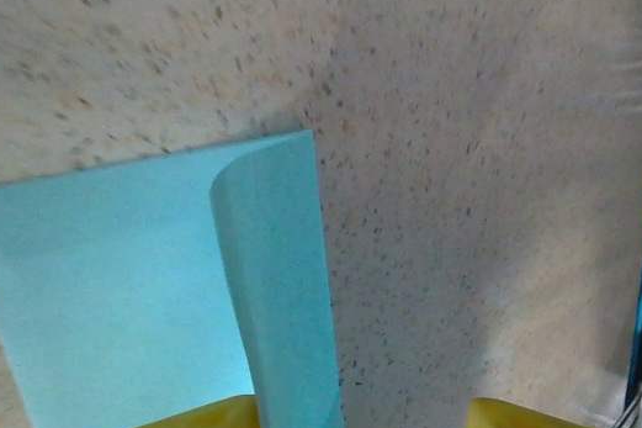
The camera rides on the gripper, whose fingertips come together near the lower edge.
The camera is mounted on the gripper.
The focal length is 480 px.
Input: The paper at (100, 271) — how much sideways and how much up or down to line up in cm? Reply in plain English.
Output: 6.8 centimeters to the left and 1.2 centimeters up in the end effector's frame.
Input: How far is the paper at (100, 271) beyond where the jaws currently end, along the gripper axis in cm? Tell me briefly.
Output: 3.6 centimeters forward.
